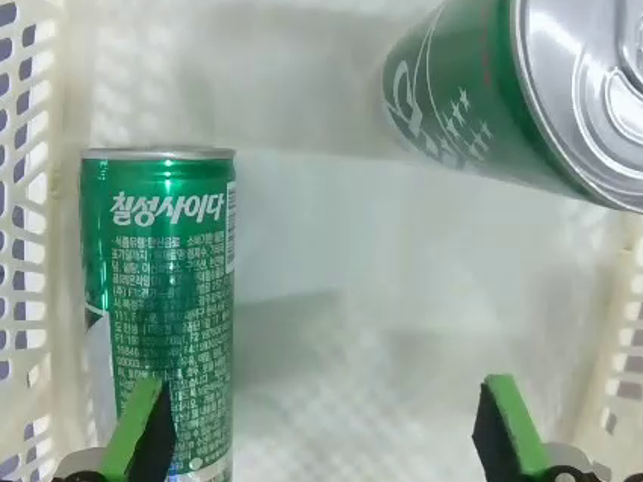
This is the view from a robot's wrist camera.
the point at x=5, y=296 depth (from camera) = 0.158 m
lens-to-point at x=618, y=225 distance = 0.211 m
the point at x=380, y=429 to the point at x=618, y=225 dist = 0.133 m
straight-line distance the point at x=245, y=448 to the point at x=260, y=233 = 0.095 m
viewer distance to the point at x=439, y=313 = 0.215 m
3D distance between the point at x=439, y=313 and the point at x=5, y=296 = 0.161 m
the point at x=221, y=61 z-depth = 0.192 m
range to the point at x=260, y=233 = 0.205 m
